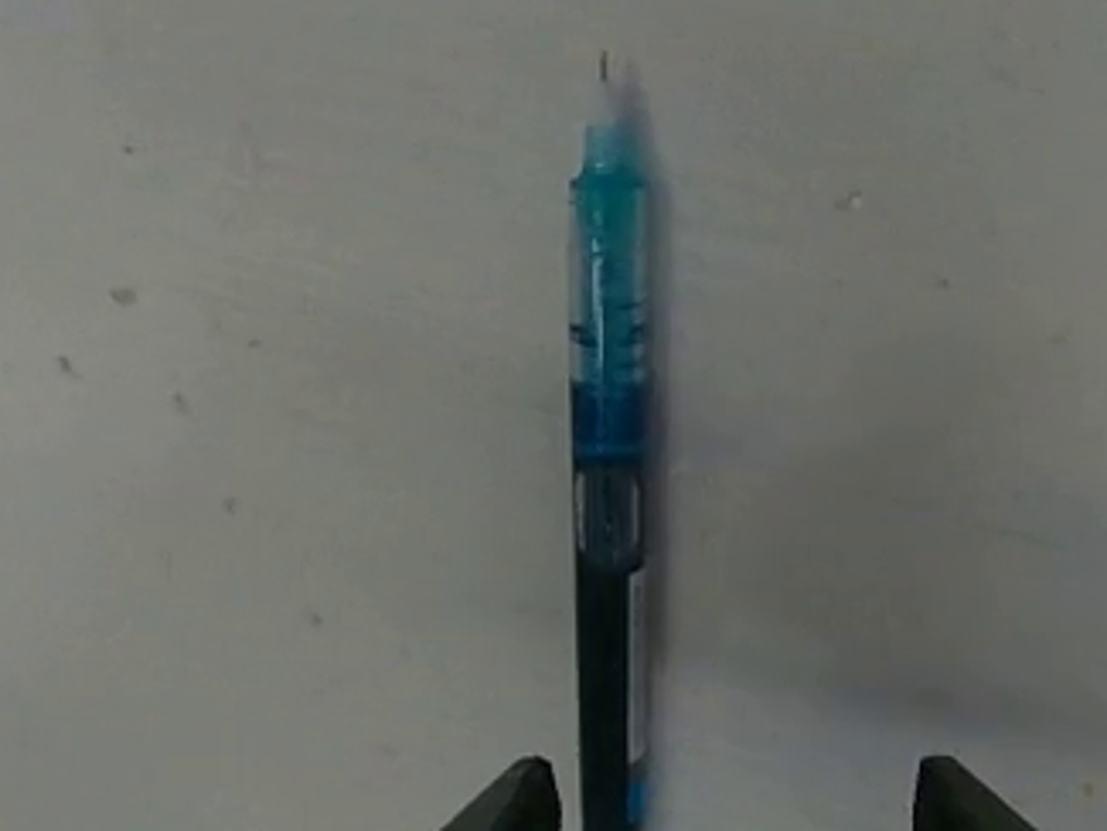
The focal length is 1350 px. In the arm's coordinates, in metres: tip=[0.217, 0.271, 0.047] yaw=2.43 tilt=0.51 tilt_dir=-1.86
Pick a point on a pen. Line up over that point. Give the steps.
Pen: at (607, 246)
Spot straight below the gripper: (805, 619)
Error right in the picture ~ -0.024 m
Error up in the picture ~ 0.051 m
Picture right, in the arm's axes = (cos(yaw), sin(yaw)) = (cos(2.43), sin(2.43)) = (-0.757, 0.653)
Picture up, in the arm's axes = (-sin(yaw), cos(yaw)) = (-0.653, -0.757)
Move = error right * picture right + error up * picture up = -0.024 * (-0.757, 0.653) + 0.051 * (-0.653, -0.757) = (-0.015, -0.054) m
Target = tip + move = (0.217, 0.271) + (-0.015, -0.054) = (0.202, 0.217) m
Length of the move = sqrt((-0.015)**2 + (-0.054)**2) = 0.056 m
Lined up already (within 0.02 m)? 0.056 >= 0.02, so no
